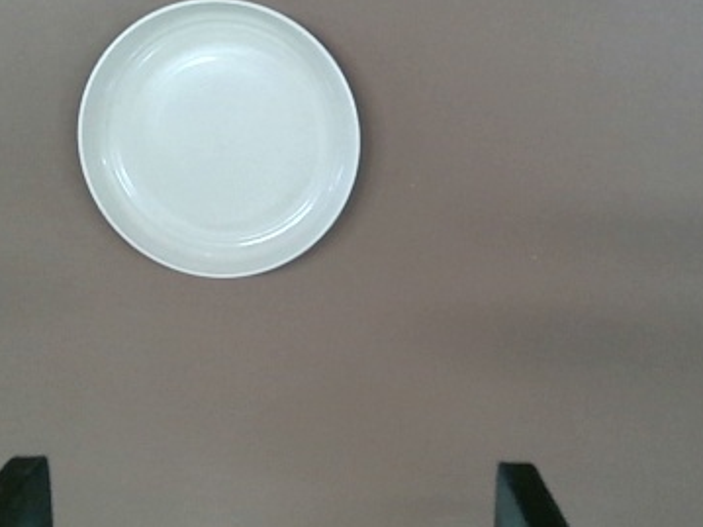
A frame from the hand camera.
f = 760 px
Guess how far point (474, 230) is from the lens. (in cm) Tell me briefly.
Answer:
The depth is 57.1cm.
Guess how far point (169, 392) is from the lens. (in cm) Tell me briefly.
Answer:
The depth is 60.9cm.
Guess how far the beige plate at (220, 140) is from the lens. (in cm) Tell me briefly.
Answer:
The depth is 54.5cm.
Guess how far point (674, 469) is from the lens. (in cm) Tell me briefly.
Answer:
The depth is 63.2cm.
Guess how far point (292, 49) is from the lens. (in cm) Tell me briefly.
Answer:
The depth is 51.6cm.
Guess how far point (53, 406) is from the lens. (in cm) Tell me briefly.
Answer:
The depth is 61.2cm.
